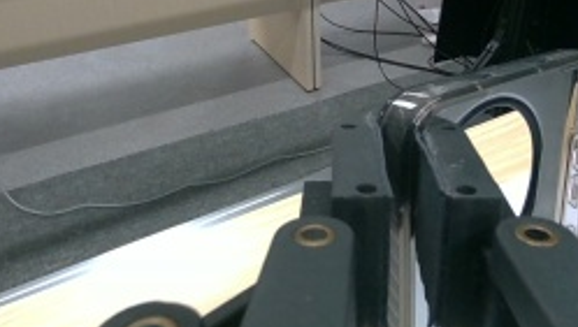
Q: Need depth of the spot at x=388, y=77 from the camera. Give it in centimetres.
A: 191.9 centimetres.
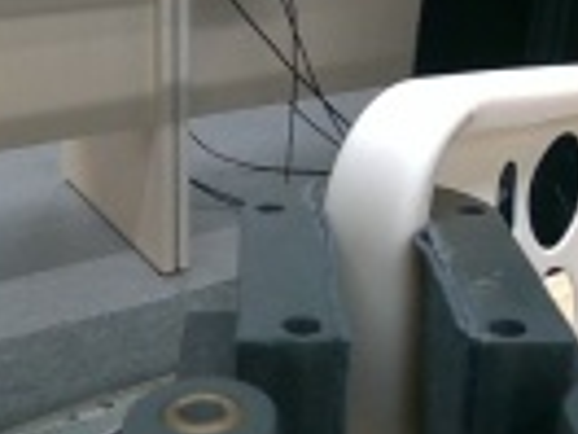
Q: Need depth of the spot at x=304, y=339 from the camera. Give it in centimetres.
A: 7.8 centimetres.
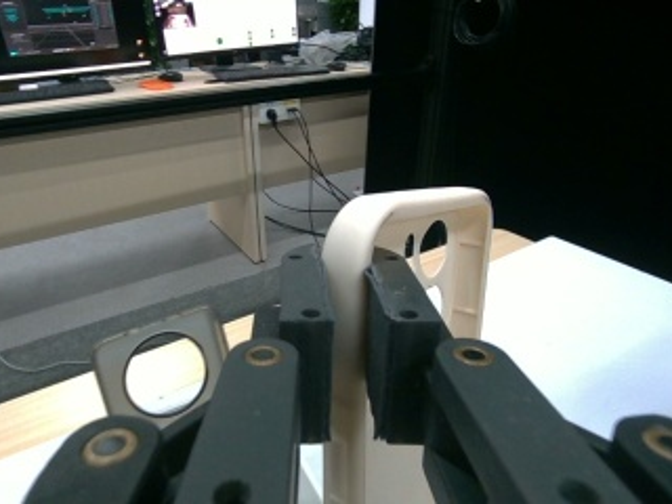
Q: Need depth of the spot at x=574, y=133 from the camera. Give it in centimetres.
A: 120.5 centimetres.
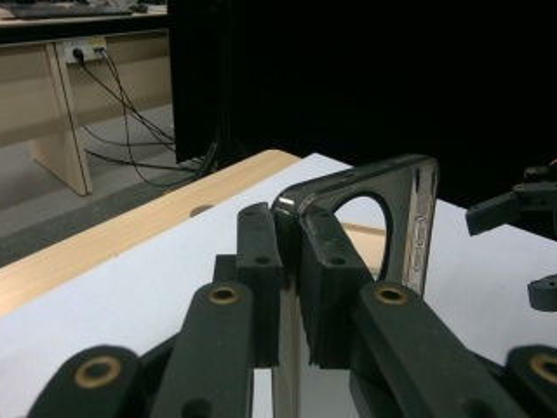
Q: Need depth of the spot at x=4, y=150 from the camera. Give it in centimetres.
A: 202.9 centimetres.
